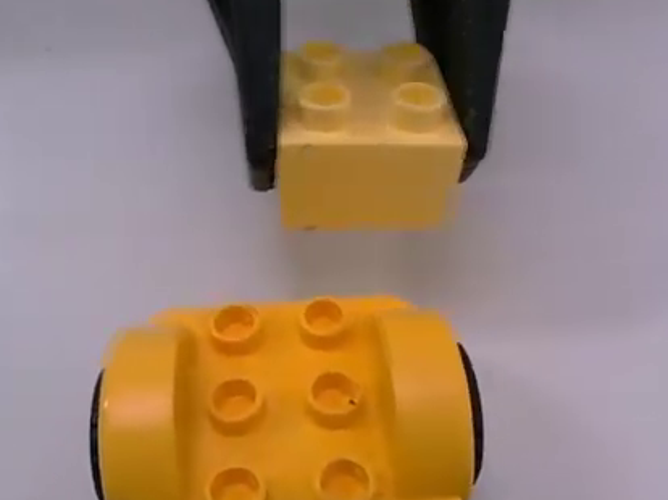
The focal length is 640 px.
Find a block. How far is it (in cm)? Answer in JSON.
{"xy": [370, 170], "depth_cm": 11.0}
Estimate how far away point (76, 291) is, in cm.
15.2
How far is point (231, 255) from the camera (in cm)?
15.7
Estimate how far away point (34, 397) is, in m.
0.133
